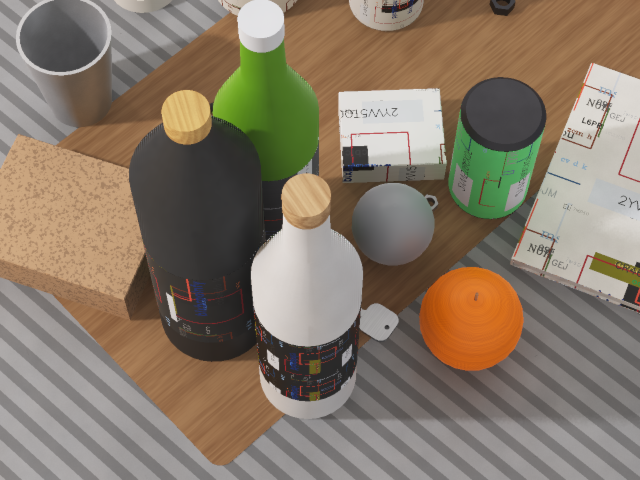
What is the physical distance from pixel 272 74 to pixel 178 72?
317 mm

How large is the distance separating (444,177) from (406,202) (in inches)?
3.72

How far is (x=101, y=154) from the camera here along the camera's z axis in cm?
127.3

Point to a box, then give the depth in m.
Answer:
[70,227], 1.196 m

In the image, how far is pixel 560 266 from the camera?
3.991 ft

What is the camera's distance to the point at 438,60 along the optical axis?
1.316 m

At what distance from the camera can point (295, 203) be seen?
3.000 ft

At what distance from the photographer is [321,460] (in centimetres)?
115.7

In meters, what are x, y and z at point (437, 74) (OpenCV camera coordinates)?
(0.102, -0.144, 1.309)

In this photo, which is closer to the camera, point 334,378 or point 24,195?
point 334,378

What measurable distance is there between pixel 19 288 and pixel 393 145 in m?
0.327

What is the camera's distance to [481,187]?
1.198m

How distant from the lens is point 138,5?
1327 millimetres

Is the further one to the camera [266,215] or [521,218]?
[521,218]

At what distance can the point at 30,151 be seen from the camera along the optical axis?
4.024 ft

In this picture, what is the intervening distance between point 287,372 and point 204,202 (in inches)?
6.91

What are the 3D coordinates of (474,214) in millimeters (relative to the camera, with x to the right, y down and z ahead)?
(127, -21, 1241)

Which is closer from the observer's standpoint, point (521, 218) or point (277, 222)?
point (277, 222)

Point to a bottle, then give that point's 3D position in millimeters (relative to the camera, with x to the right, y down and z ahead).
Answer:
(200,226), at (-78, -9, 981)
